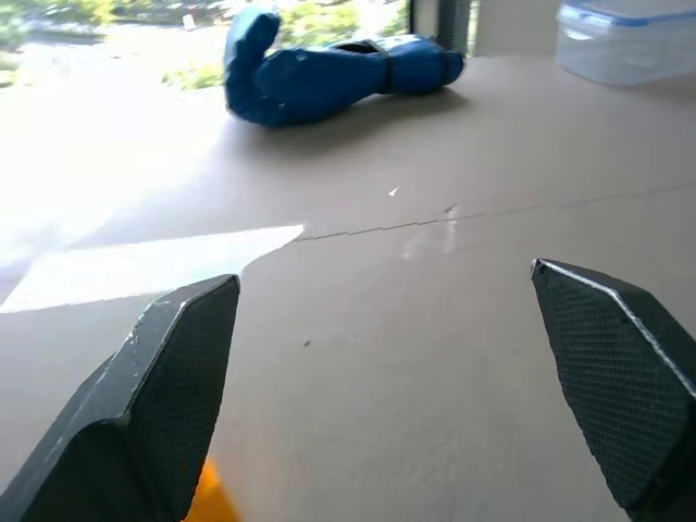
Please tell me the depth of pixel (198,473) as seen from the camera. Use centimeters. approximately 7.5 centimeters
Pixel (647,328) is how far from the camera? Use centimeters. approximately 6.6 centimeters
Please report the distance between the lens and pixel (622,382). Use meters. approximately 0.069 meters
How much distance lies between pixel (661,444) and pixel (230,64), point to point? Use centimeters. approximately 48.1 centimeters
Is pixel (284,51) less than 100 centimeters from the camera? yes
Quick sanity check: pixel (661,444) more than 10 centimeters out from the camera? no
